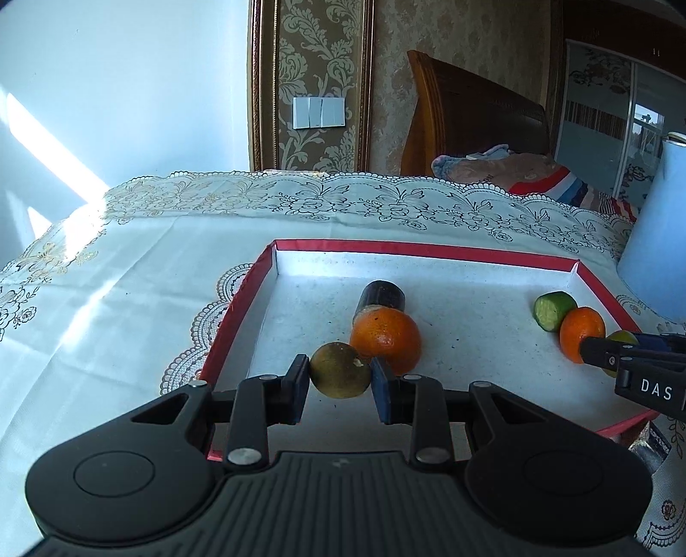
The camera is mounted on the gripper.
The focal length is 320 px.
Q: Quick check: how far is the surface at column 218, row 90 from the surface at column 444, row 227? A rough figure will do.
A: About 63 centimetres.
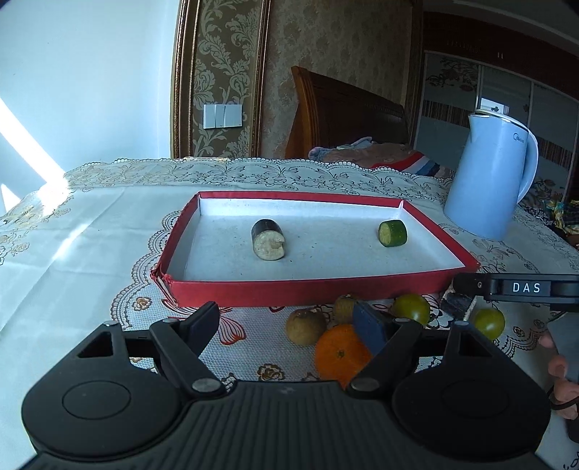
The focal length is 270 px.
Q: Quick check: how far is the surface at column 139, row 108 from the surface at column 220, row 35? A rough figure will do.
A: About 39 centimetres.
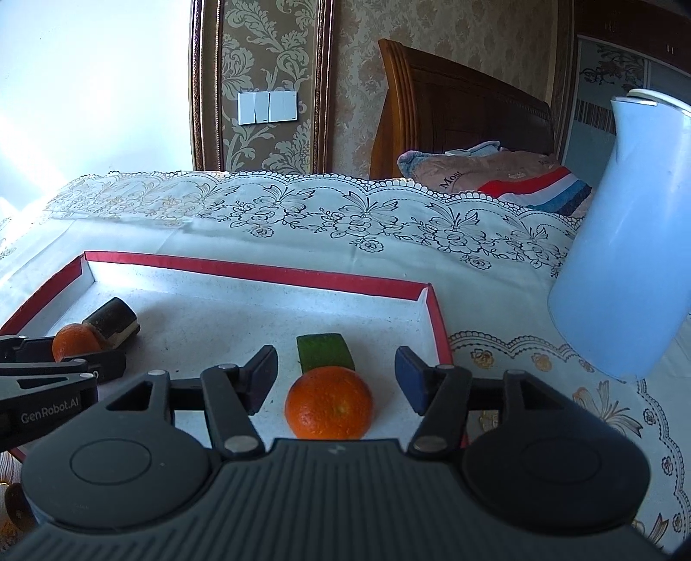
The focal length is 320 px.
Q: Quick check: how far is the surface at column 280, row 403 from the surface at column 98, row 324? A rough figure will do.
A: About 13 centimetres.
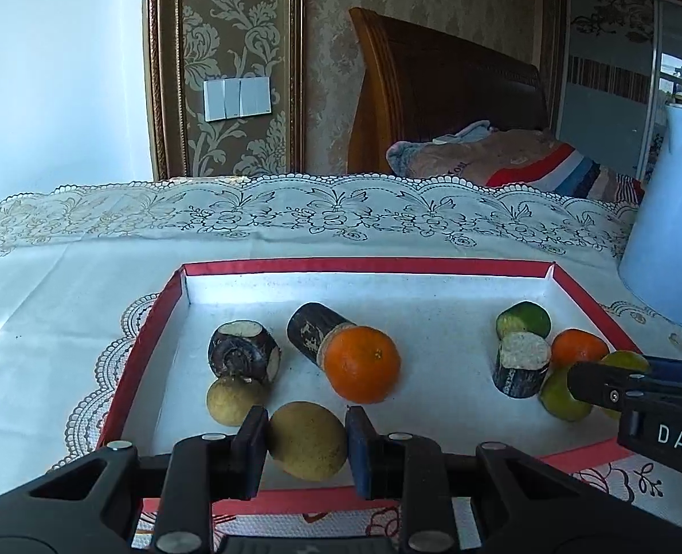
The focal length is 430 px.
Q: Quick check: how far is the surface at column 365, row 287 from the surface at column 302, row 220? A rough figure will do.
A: About 18 centimetres.
